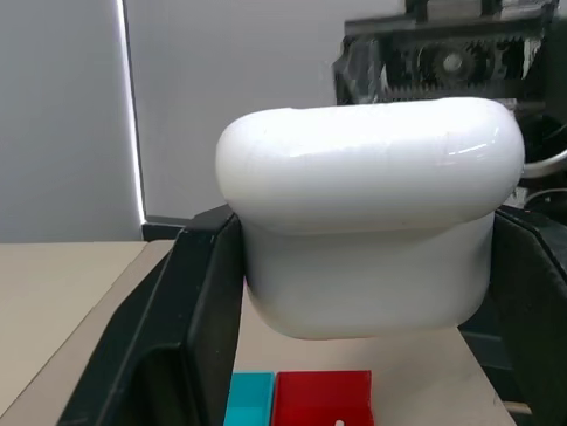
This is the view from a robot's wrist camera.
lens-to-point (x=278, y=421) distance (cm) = 33
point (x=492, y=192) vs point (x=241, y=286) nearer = point (x=492, y=192)
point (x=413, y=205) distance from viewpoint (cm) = 7
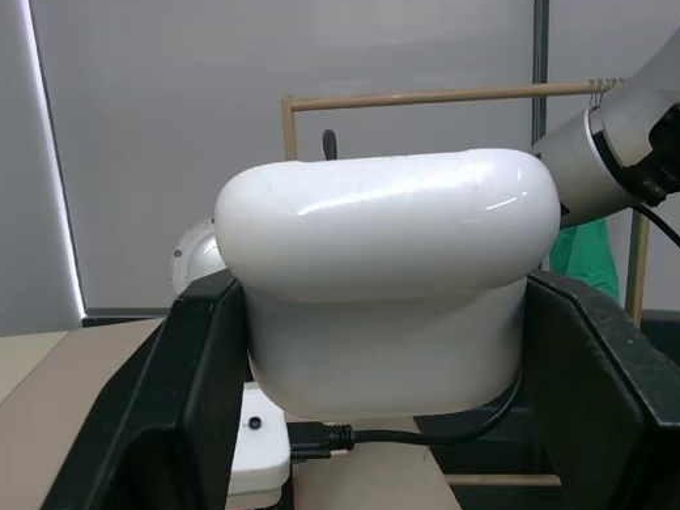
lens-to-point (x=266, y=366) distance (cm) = 9
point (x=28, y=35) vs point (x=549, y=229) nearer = point (x=549, y=229)
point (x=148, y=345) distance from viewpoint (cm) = 7
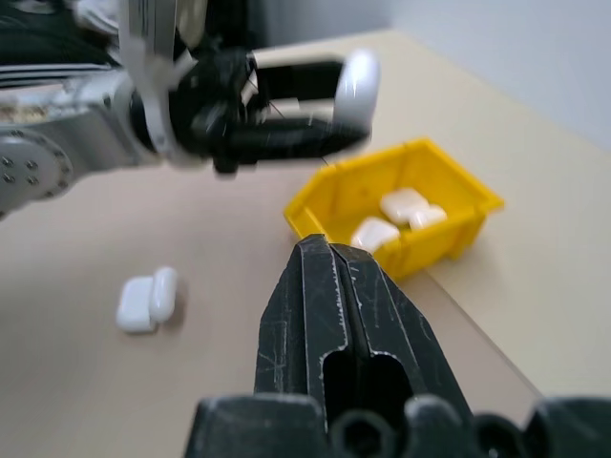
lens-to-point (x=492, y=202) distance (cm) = 34
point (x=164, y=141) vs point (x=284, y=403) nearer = point (x=284, y=403)
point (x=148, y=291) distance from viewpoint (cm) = 32
